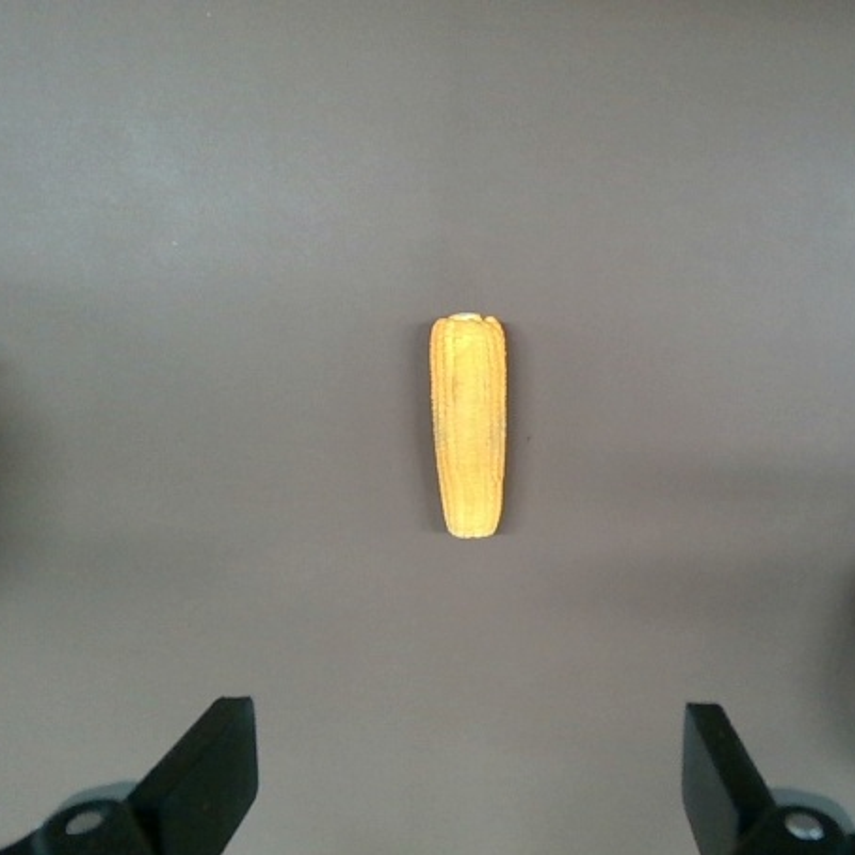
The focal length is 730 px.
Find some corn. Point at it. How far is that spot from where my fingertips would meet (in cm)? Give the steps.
Where the fingertips would meet: pixel (476, 720), depth ≈ 16.4 cm
Corn: pixel (467, 349), depth ≈ 47.6 cm
Forward = object depth - fingertip depth = 47.6 - 16.4 = 31.2 cm
Right of the fingertips ≈ -2.6 cm
Down from the fingertips ≈ -12.9 cm
Total distance = sqrt(forward^2 + right^2 + down^2) = sqrt(31.2^2 + (-2.6)^2 + (-12.9)^2) = 33.9 cm
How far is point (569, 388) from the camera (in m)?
0.528
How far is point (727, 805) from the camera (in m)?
0.116
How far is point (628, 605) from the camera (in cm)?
56.5
